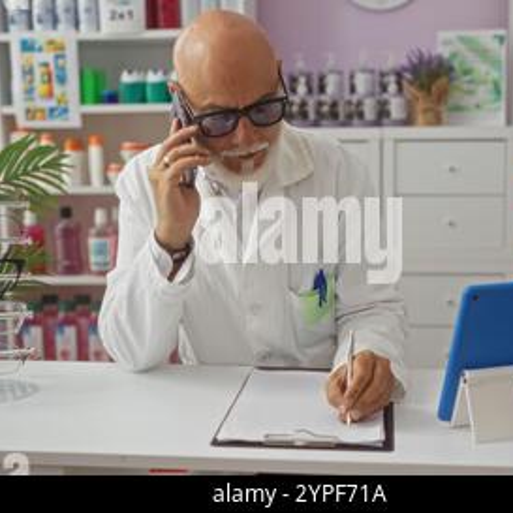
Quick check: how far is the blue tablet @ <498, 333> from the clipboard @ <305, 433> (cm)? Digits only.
27.6

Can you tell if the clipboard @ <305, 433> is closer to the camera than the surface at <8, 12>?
yes

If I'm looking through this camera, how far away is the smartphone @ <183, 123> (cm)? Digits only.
168.3

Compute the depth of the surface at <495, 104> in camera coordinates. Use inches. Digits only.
120.1

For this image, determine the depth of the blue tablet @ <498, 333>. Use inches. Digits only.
58.1

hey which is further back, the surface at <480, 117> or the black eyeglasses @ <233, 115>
surface at <480, 117>

